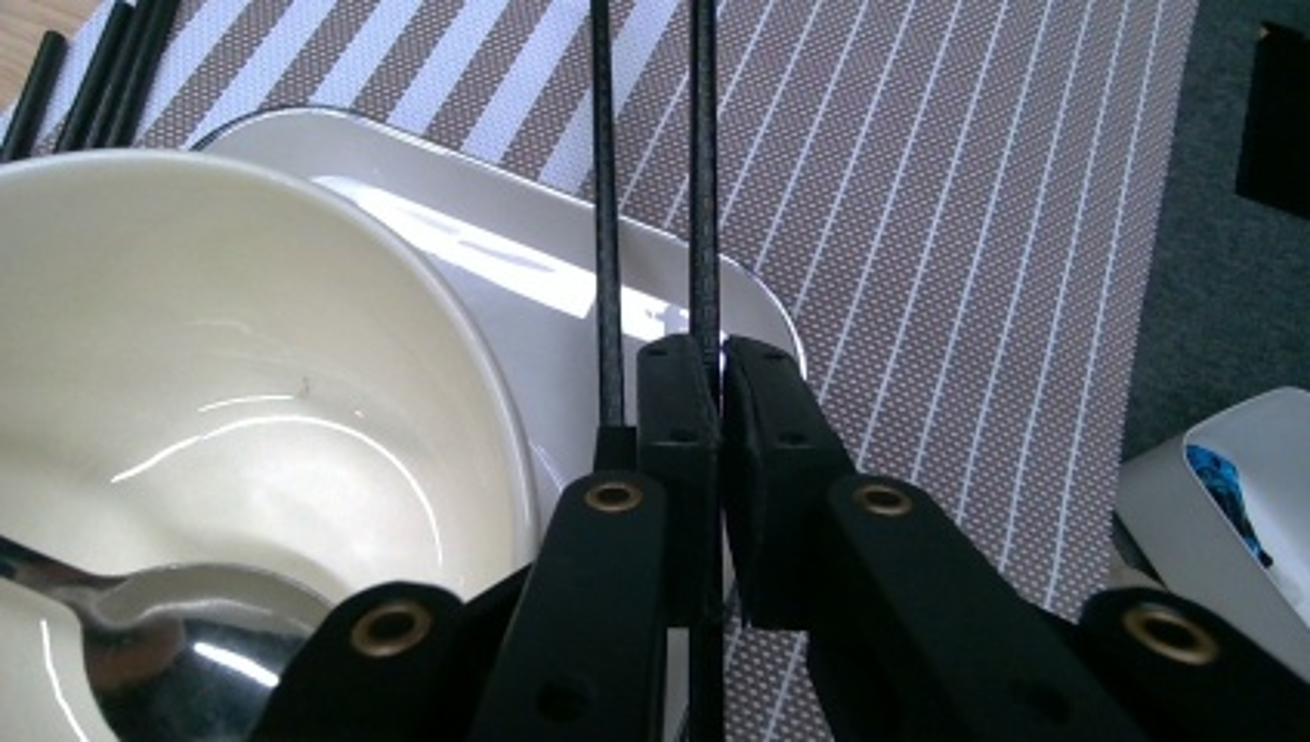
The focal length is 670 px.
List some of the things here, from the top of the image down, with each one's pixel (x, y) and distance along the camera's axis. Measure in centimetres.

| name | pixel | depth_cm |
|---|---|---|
| white tray | [517, 251] | 16.7 |
| white bowl | [205, 357] | 12.8 |
| white trash bin | [1169, 514] | 70.2 |
| metal spoon | [196, 650] | 11.0 |

